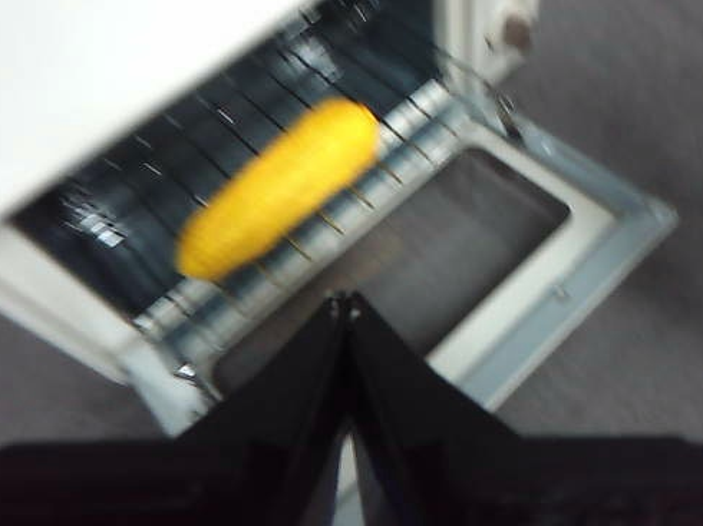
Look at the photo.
the corn width across: 1.7 inches
the corn measured length: 5.6 inches
the corn z-depth: 14.3 inches
